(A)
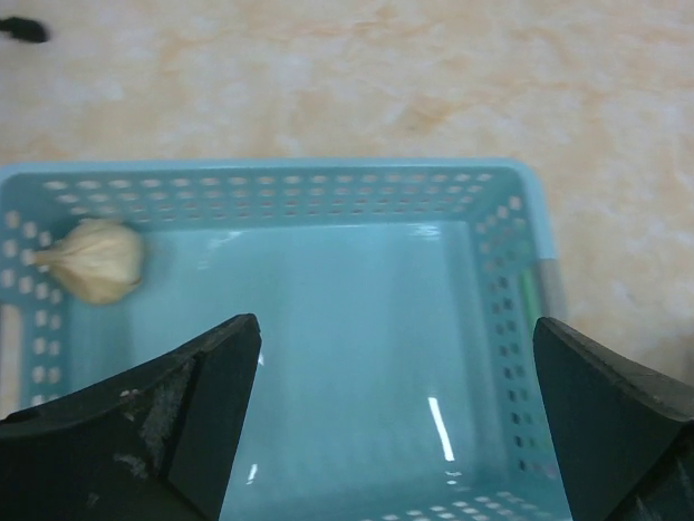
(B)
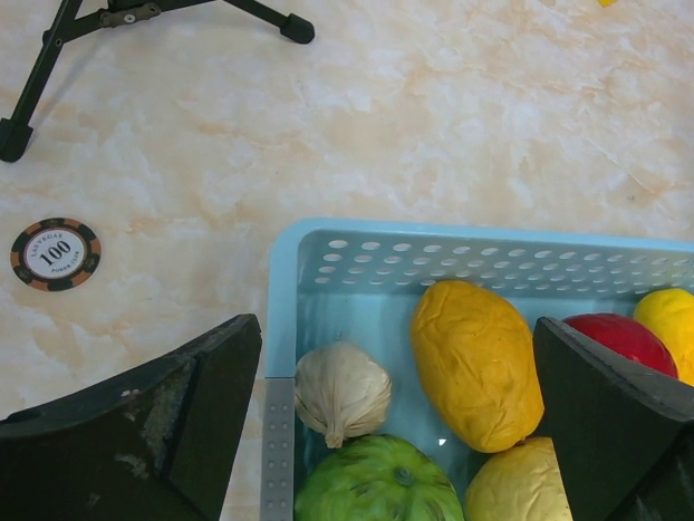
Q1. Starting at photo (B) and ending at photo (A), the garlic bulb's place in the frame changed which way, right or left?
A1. left

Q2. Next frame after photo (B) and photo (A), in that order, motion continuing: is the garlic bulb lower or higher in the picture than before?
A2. higher

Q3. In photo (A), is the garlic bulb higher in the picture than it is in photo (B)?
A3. yes

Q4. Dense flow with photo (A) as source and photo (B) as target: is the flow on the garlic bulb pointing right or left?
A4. right

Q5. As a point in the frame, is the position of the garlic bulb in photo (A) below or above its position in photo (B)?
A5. above

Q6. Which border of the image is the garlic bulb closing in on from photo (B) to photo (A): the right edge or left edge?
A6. left edge

